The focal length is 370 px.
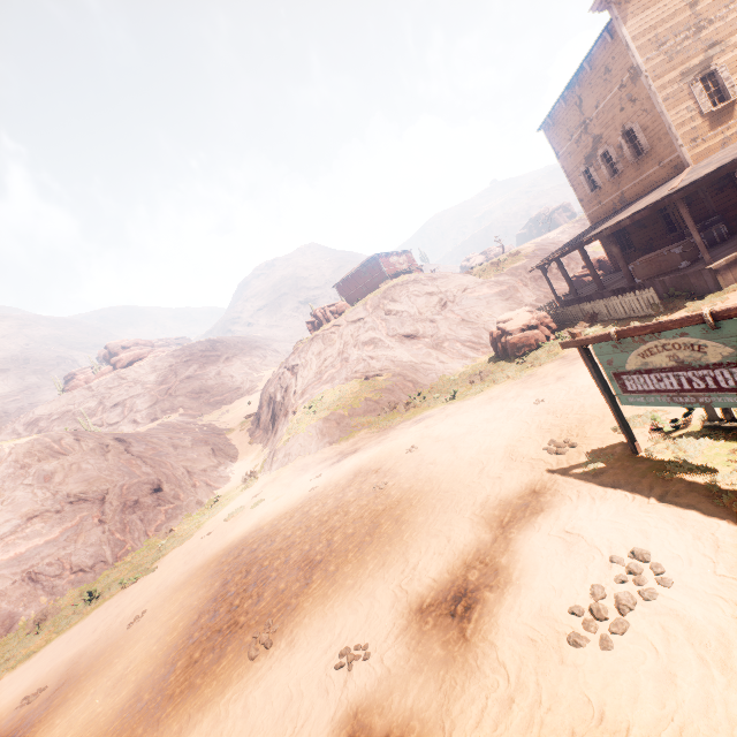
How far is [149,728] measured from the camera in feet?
20.1

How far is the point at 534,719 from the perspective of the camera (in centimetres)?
329

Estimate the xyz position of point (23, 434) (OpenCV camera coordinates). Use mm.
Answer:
(-48259, 9265, 51562)

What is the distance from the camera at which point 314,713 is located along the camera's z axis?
464 centimetres

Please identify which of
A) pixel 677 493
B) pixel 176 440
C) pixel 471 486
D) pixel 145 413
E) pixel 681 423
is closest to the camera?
pixel 677 493

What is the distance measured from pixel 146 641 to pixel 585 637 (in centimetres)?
1051

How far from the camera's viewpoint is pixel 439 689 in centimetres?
407

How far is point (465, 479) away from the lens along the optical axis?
877 cm

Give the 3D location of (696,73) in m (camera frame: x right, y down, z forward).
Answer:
(13.34, -12.02, 15.00)

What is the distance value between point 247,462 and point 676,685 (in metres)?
28.4

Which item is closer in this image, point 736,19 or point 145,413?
point 736,19

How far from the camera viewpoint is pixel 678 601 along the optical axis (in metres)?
3.69

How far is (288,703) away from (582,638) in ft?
13.1

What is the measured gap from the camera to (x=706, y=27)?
583 inches

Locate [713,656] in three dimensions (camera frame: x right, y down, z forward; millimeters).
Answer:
(2936, 2455, 3137)

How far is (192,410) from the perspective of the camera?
5050cm

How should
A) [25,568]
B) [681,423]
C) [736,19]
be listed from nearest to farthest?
[681,423] < [736,19] < [25,568]

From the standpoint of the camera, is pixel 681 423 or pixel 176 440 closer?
pixel 681 423

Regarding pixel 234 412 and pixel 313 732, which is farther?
pixel 234 412

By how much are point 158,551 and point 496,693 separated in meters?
20.3

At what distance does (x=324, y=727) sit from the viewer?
4.38 m

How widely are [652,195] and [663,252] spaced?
2.61 meters

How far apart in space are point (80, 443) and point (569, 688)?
101 feet
